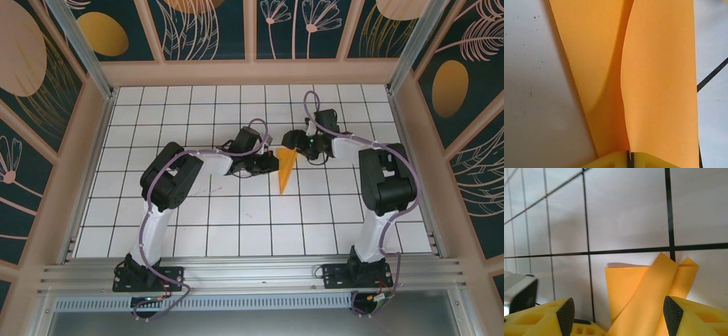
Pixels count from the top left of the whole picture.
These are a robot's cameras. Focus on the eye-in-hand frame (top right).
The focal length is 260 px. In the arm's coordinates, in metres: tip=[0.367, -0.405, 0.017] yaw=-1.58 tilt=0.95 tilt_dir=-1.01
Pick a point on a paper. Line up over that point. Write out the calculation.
Paper: pixel (661, 63)
Where the gripper would land: (616, 161)
Offset right in the image ≈ 0.024 m
Offset up in the image ≈ 0.037 m
Image right, in the arm's axes = (cos(yaw), sin(yaw)) = (cos(-1.58), sin(-1.58)) = (-0.009, -1.000)
Image up, in the arm's axes = (-sin(yaw), cos(yaw)) = (1.000, -0.009)
Move = offset right · image right + offset up · image up = 0.024 · (-0.009, -1.000) + 0.037 · (1.000, -0.009) = (0.037, -0.024) m
New position = tip + move = (0.367, -0.405) + (0.037, -0.024) = (0.404, -0.429) m
Distance to move = √(0.037² + (-0.024)²) = 0.044 m
Already lined up (within 0.02 m)? 0.044 ≥ 0.02, so no
